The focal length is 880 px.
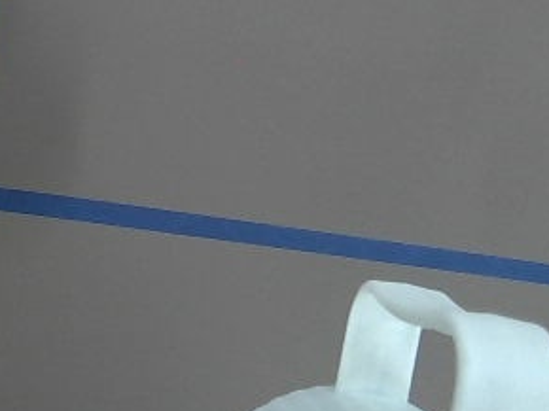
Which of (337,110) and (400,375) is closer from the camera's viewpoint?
(400,375)

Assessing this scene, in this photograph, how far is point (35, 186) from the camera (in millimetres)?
366

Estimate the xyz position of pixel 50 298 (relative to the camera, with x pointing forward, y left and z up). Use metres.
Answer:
(0.370, 0.096, -0.040)

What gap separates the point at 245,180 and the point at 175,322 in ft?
0.232

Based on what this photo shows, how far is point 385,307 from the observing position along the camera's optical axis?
0.225 meters

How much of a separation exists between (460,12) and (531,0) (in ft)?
0.118

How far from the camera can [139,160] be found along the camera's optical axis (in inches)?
14.92

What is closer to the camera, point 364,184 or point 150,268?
point 150,268

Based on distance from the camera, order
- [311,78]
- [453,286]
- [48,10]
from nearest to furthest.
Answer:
[48,10], [311,78], [453,286]

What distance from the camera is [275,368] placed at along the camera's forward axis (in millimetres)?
405

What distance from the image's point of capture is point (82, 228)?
373 millimetres

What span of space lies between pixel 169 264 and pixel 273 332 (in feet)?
0.192

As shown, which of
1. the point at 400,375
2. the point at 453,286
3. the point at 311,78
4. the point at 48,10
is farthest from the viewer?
the point at 453,286

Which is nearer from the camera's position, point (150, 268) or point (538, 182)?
point (150, 268)

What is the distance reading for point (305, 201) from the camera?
15.91 inches

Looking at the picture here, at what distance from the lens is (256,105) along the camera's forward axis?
15.51 inches

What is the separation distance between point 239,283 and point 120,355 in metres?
0.062

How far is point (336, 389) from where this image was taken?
0.753 ft

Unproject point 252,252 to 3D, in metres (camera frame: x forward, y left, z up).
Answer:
(0.398, 0.010, -0.021)

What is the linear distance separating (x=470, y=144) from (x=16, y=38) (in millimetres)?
213

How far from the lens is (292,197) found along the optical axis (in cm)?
40.2

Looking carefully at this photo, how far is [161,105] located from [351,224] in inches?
4.07

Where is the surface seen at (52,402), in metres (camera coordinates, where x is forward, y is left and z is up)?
(0.373, 0.097, -0.086)
